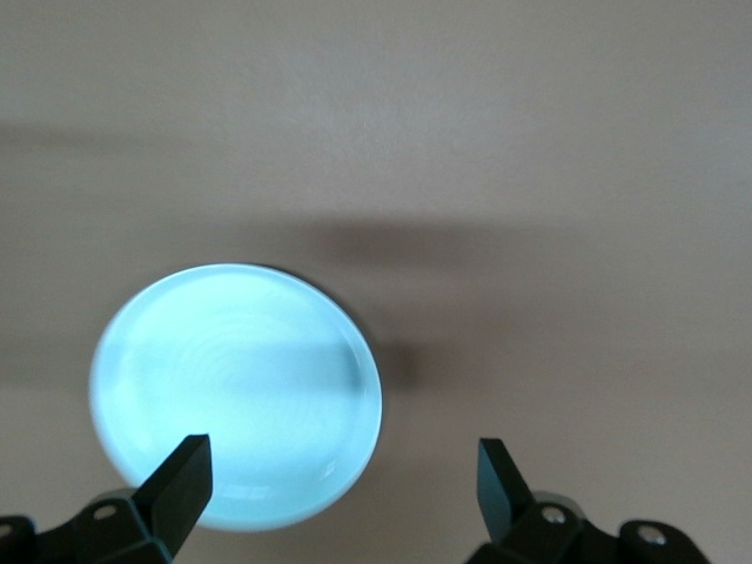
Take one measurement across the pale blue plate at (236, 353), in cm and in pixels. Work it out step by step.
Real size ≈ 19.3 cm
Edge pixels: (112, 321), (364, 466)
Size in pixels = √((364 − 112)² + (466 − 321)²) = 291 px
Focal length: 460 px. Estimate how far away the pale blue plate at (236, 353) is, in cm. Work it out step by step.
Depth = focal length × real size ÷ size in pixels = 460 × 19.3 ÷ 291 = 30.5 cm
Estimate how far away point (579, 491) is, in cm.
33.2
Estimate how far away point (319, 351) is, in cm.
30.0
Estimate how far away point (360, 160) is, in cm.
28.2
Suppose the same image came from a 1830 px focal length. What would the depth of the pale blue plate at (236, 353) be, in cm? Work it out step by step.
Depth = focal length × real size ÷ size in pixels = 1830 × 19.3 ÷ 291 = 121.4 cm
